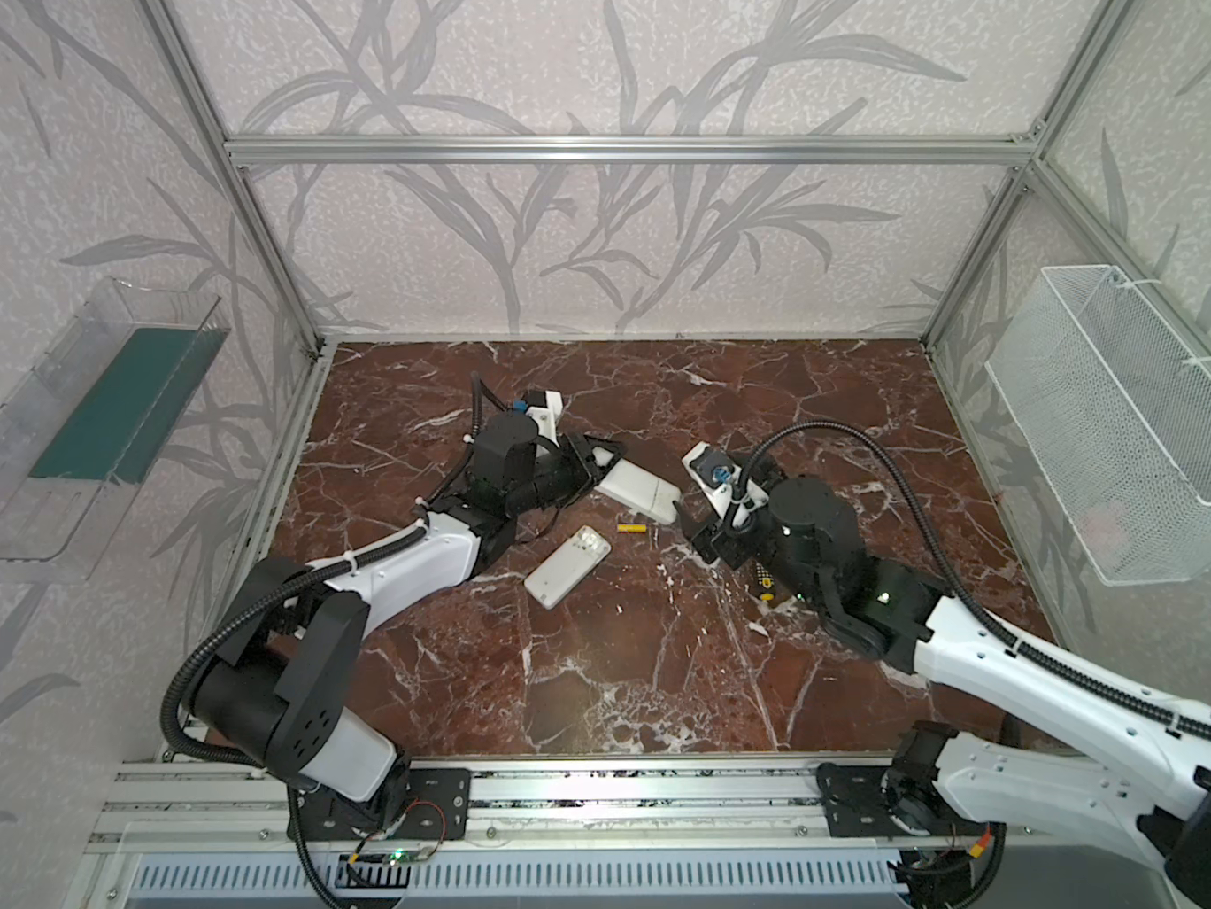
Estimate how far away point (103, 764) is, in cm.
76.0
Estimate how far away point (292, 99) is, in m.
0.93
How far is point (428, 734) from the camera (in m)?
0.81
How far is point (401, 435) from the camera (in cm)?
111.3
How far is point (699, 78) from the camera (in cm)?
92.0
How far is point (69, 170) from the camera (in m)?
0.71
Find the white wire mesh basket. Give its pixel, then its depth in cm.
(1160, 473), 63.8 cm
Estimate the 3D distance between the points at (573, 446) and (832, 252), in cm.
66.9
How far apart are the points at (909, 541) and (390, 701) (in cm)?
76.9
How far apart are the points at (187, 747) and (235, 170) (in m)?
0.83
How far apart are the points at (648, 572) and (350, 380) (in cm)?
64.5
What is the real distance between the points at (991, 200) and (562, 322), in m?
0.76
